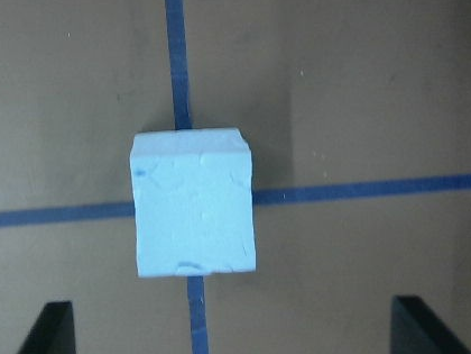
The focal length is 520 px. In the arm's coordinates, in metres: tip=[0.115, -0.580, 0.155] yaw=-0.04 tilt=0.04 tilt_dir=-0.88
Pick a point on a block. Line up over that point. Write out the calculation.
Block: at (190, 174)
Where the gripper would land: (210, 212)
Offset right in the picture: about -0.010 m
Offset up in the picture: about 0.019 m
Picture right, in the arm's axes = (cos(yaw), sin(yaw)) = (cos(-0.04), sin(-0.04)) = (0.999, -0.040)
Picture up, in the arm's axes = (-sin(yaw), cos(yaw)) = (0.040, 0.999)
Move = offset right * picture right + offset up * picture up = -0.010 * (0.999, -0.040) + 0.019 * (0.040, 0.999) = (-0.009, 0.019) m
Goal = tip + move = (0.115, -0.580) + (-0.009, 0.019) = (0.106, -0.561) m
Distance to move = sqrt((-0.009)^2 + 0.019^2) = 0.021 m
Lined up already (within 0.02 m)? 0.021 >= 0.02, so no
